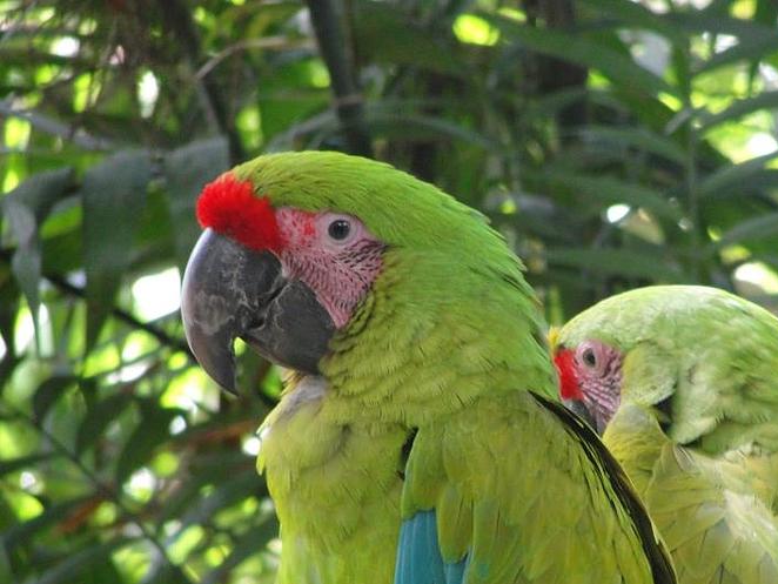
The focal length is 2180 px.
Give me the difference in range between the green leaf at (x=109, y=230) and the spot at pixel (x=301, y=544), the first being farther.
Roughly 25.4cm.
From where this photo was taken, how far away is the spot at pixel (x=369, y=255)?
Roughly 109.0cm.
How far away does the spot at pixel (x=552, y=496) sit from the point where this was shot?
Roughly 104.0cm.
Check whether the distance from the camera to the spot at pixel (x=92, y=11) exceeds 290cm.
No.
